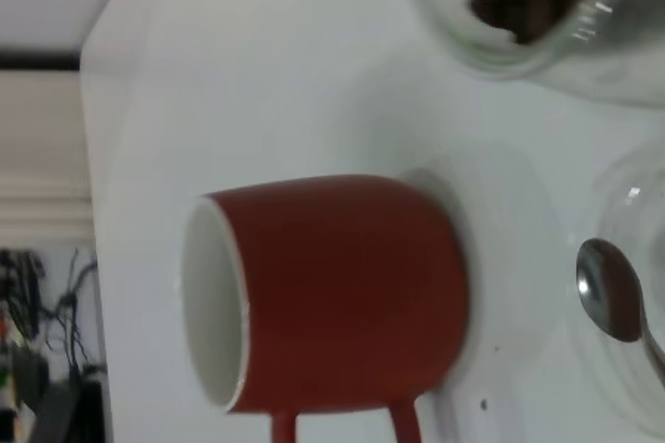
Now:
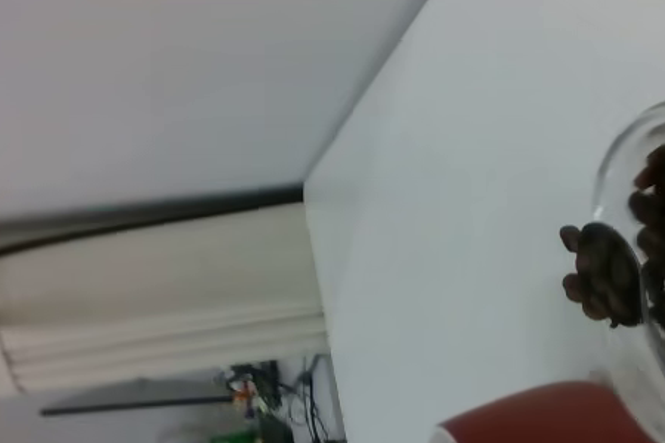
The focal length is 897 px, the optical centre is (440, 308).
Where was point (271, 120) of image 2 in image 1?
out of view
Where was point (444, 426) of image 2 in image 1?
[212, 197]
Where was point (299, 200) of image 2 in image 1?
[74, 68]
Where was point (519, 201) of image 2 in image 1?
[330, 0]
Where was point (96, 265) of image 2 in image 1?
out of view
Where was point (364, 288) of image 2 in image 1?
[141, 155]
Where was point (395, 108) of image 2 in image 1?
out of view
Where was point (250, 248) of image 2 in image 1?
[9, 110]
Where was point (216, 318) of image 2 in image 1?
out of view
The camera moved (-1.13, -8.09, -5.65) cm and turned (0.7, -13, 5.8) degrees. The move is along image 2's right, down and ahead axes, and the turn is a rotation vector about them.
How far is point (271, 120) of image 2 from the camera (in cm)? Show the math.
Match in image 1: out of view, so can't triangulate
Depth ~ 77.8 cm
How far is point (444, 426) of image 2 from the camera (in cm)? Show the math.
Match in image 1: (212, 197)
Lens distortion: small
With the camera's turn undone = (212, 197) rotated by (-0.7, 13, -5.8) degrees = (411, 224)
Disparity in y = 224 - 426 = -202 px
Pixels from centre = 224 - 308 = -84 px
Depth = (focal length * move down - pixels from centre * move ahead) / disparity = (897 * (-8.09) - (-84) * (-5.65)) / (-202) = (-7256.73 - 474.6) / (-202) = -7731.33 / (-202) = 38.3 cm
